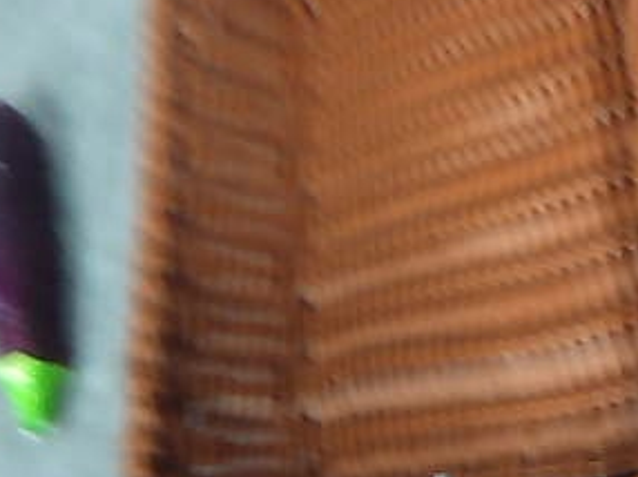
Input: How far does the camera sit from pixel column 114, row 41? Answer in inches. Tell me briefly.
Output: The camera sees pixel column 114, row 41 at a depth of 19.6 in.
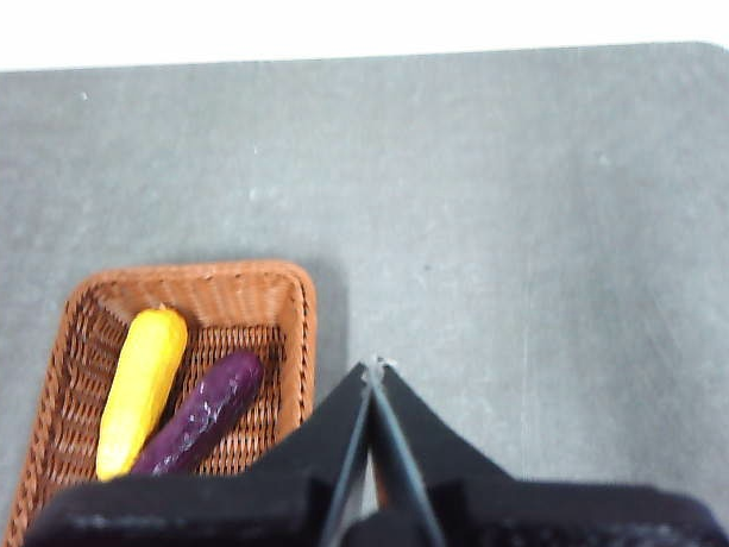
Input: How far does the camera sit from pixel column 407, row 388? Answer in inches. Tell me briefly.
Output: The camera sees pixel column 407, row 388 at a depth of 4.3 in.
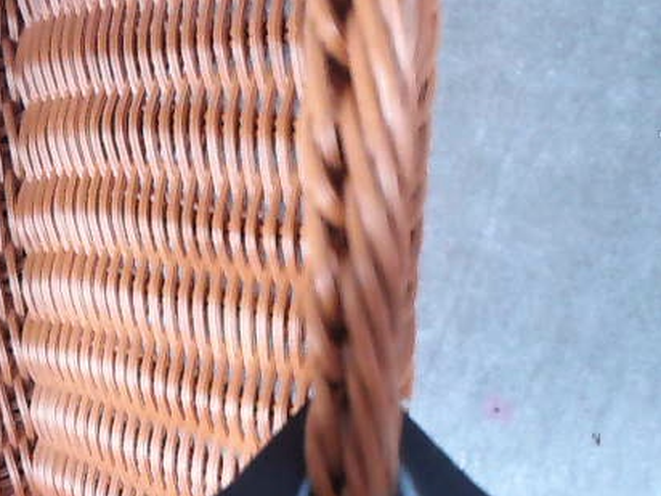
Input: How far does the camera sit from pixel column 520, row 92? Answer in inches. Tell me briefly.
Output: The camera sees pixel column 520, row 92 at a depth of 10.8 in.
